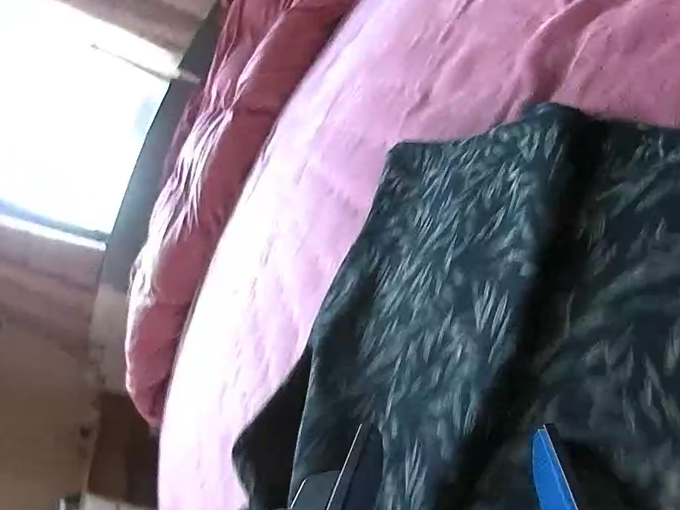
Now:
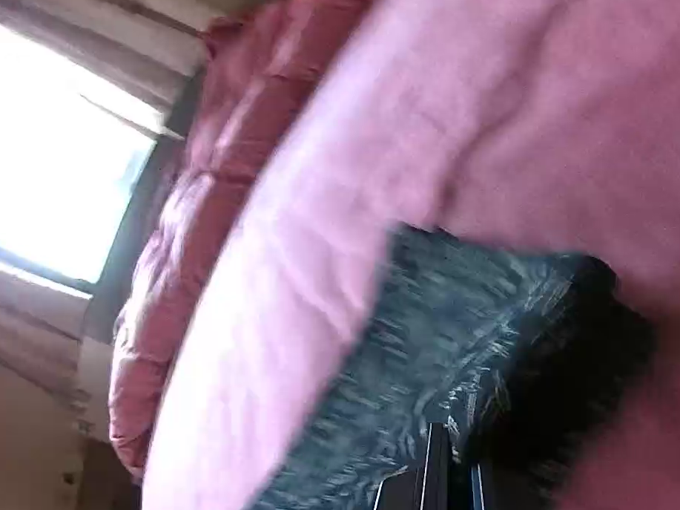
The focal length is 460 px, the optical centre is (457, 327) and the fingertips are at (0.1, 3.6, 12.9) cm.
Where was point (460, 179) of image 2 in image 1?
[566, 58]
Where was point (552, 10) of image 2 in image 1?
out of view
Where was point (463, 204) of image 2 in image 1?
[574, 81]
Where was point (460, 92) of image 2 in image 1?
out of view
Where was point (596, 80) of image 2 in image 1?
out of view
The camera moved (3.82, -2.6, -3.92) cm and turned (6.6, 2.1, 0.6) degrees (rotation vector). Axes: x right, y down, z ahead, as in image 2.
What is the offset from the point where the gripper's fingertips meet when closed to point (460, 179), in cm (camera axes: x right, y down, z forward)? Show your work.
Same point in image 1: (566, 58)
Lens distortion: too large to triangulate
Estimated depth ≈ 23.3 cm
Right of the camera ≈ 0.2 cm
Down from the camera ≈ -7.8 cm
Offset = (right, down, depth) − fingertips = (0.2, -7.8, 23.3) − (0.1, 3.6, 12.9) = (0.1, -11.4, 10.4) cm
Would closing now pinch that exact spot? no
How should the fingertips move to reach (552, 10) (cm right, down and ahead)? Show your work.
Same point in image 1: out of view, so can't triangulate
Estimated depth ≈ 22.9 cm
Right of the camera ≈ 5.9 cm
Down from the camera ≈ -19.4 cm
Offset = (right, down, depth) − fingertips = (5.9, -19.4, 22.9) − (0.1, 3.6, 12.9) = (5.8, -23.0, 10.0) cm
Would closing now pinch that exact spot? no
